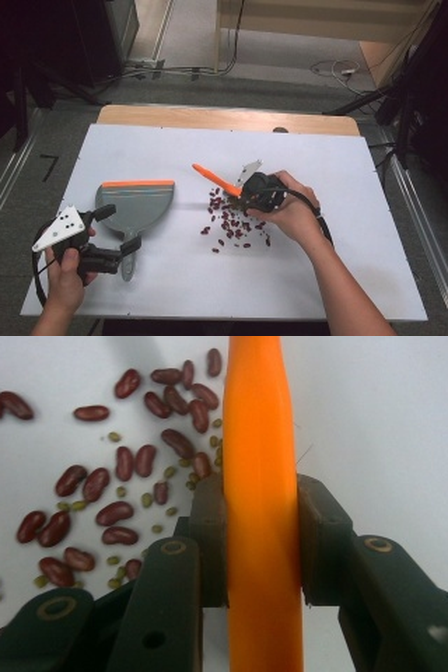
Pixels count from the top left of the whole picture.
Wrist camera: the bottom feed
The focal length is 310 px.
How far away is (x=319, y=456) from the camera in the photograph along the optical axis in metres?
0.168

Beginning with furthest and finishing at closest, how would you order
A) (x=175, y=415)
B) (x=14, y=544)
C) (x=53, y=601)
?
(x=175, y=415) > (x=14, y=544) > (x=53, y=601)

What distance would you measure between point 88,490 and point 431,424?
208 millimetres

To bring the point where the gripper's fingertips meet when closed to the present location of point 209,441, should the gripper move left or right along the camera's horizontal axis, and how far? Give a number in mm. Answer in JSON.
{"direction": "left", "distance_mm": 20}

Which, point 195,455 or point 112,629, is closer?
point 112,629

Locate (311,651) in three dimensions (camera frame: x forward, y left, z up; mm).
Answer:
(153, -45, -75)

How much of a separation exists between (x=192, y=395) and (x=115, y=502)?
0.065 metres

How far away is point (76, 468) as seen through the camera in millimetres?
135

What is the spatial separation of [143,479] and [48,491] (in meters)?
0.040

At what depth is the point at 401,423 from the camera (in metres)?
0.186

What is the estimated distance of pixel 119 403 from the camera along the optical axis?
0.145 meters

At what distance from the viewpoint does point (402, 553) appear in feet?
0.221

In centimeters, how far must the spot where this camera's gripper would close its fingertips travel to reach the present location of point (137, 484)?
6.3

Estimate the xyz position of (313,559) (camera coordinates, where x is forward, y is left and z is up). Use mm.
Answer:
(75, -22, -14)

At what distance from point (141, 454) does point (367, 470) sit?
12.6 centimetres

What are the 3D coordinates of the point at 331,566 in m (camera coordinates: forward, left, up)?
(0.075, -0.027, -0.016)

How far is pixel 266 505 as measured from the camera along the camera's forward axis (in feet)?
0.254

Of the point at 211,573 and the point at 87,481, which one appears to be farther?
the point at 87,481

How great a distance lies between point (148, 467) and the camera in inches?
5.60

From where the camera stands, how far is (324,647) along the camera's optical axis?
15.5cm

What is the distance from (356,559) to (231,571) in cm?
3.2

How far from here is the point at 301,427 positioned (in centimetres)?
16.8

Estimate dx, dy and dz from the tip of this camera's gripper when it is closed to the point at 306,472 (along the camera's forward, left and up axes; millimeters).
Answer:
(52, -32, 24)

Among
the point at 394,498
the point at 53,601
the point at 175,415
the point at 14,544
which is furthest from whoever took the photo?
the point at 394,498

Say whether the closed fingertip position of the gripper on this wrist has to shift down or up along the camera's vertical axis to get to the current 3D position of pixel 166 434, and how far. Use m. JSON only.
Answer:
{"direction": "up", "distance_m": 0.040}

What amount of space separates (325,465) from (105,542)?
0.120m

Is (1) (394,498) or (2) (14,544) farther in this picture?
(1) (394,498)
